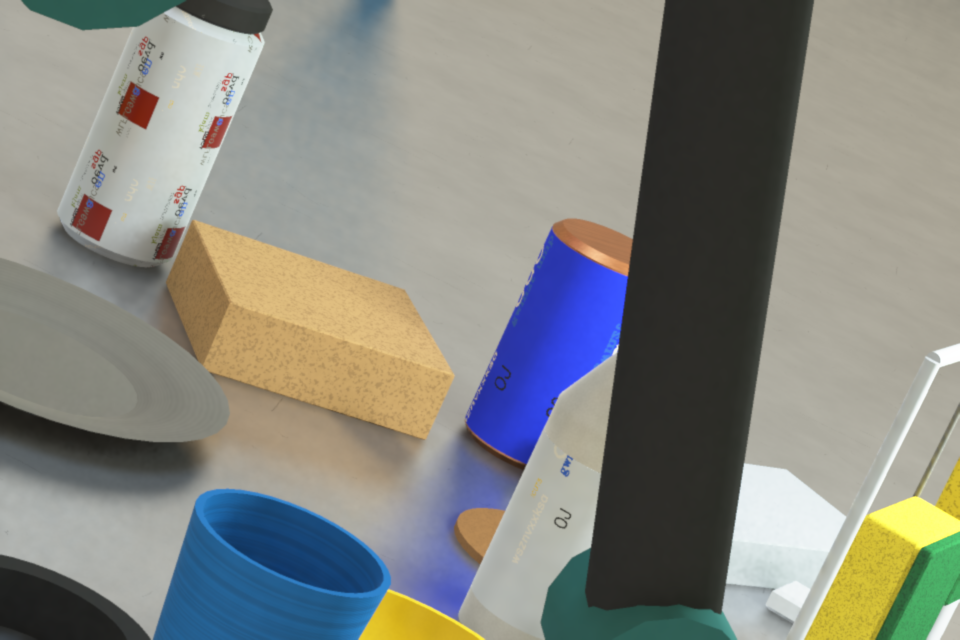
For the spot at pixel (942, 127) versus the box at (307, 330), closer to the camera is the box at (307, 330).
Looking through the camera, the can at (552, 336) is about 1.74 metres away.
Of the spot at pixel (594, 182) and the spot at pixel (813, 636), the shallower in depth is the spot at pixel (813, 636).
Out of the spot at pixel (877, 190) and the spot at pixel (519, 466), the one further from the camera is the spot at pixel (877, 190).
